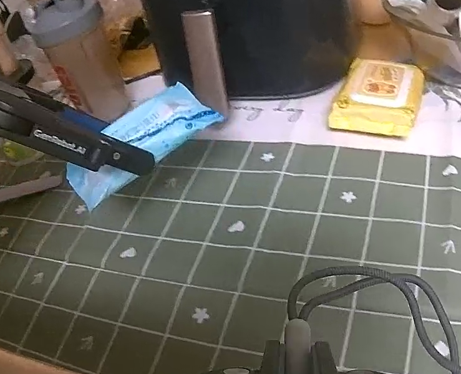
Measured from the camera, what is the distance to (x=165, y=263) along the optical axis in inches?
16.81

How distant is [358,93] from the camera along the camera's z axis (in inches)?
19.17

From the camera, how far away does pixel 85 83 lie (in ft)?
1.830

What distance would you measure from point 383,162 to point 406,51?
0.789 feet

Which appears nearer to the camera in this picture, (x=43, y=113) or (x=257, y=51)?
(x=43, y=113)

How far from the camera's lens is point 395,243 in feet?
1.252

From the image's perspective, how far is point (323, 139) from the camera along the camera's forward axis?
1.642ft

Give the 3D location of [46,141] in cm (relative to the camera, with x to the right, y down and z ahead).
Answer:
(-11.4, -3.0, 27.3)

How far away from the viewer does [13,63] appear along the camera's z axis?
566 mm

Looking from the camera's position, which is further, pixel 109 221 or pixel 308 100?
pixel 308 100

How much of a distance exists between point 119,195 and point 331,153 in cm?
23.3

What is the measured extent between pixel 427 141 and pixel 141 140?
300 mm

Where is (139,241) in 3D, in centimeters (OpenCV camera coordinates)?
(-8.9, 5.2, 45.3)

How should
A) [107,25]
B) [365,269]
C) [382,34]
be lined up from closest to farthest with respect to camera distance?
[365,269] → [382,34] → [107,25]

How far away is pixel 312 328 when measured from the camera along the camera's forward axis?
13.53 inches

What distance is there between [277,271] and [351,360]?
0.342ft

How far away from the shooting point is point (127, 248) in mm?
451
